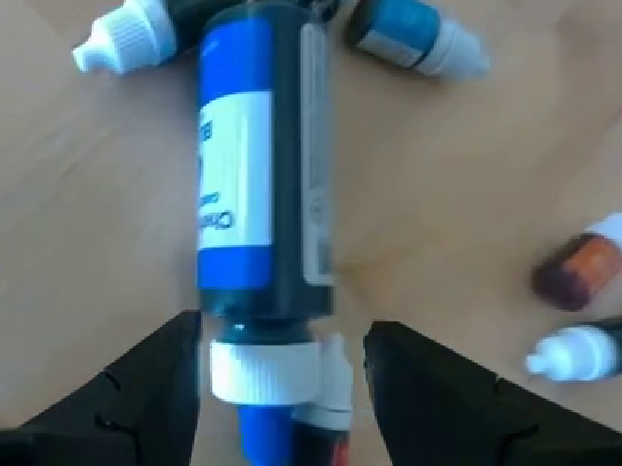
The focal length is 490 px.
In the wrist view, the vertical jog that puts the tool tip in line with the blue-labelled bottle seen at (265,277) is 1.2 cm up.
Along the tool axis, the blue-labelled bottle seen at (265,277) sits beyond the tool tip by 0.6 cm.
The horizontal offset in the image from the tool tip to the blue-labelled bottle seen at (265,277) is 0.5 cm to the left.
